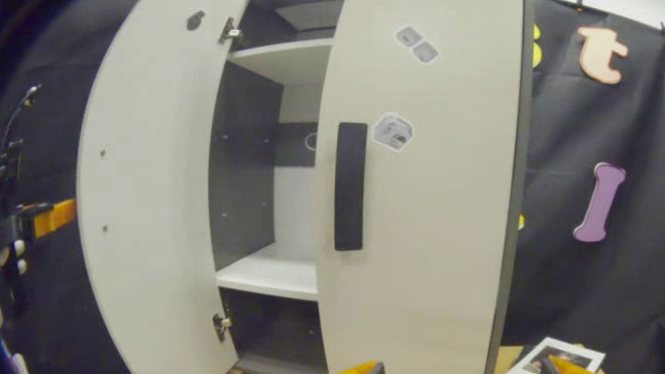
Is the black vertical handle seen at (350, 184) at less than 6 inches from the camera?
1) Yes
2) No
2
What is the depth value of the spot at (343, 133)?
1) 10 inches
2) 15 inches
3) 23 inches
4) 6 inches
2
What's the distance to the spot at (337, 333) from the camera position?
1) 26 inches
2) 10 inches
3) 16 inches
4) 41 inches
3
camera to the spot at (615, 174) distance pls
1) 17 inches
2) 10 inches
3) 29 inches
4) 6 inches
3
